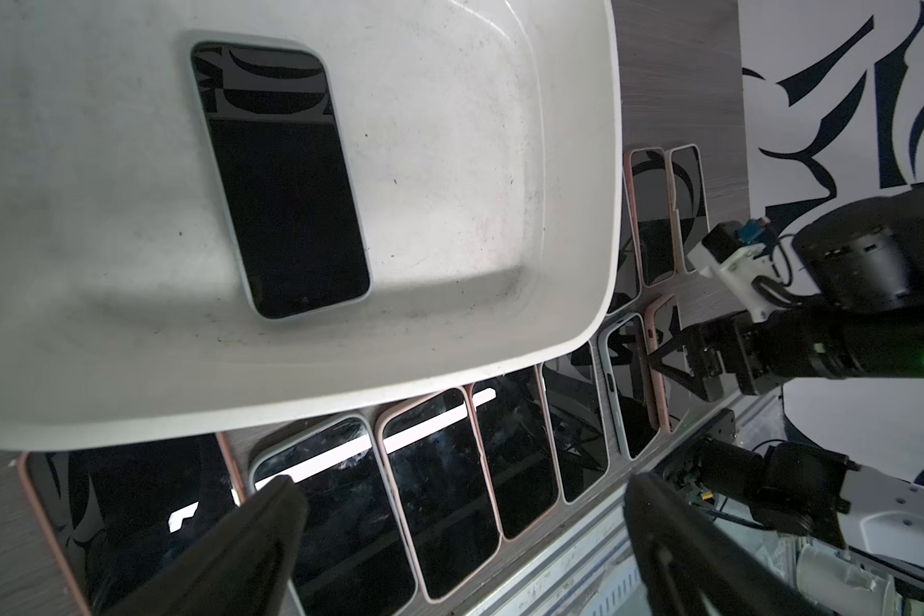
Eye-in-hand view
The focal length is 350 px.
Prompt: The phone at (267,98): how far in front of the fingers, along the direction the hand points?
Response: About 0.172 metres

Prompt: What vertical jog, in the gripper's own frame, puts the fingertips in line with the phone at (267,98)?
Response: Up: 0.096 metres

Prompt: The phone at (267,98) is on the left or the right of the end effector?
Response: Left

